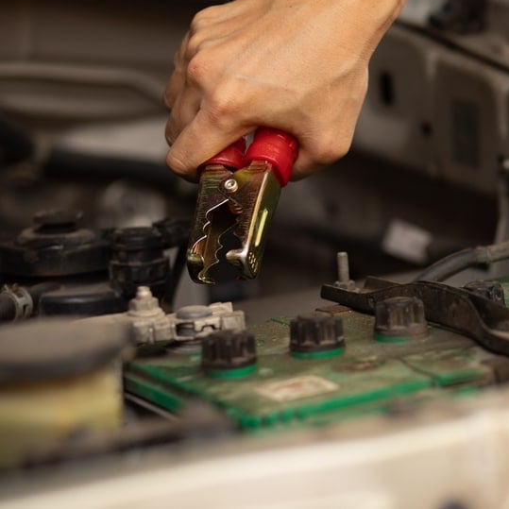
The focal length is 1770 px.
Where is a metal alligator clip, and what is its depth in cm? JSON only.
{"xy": [238, 204], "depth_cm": 73.4}
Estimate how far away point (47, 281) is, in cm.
81.4
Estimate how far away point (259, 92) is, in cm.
73.5
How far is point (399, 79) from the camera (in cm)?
101.4
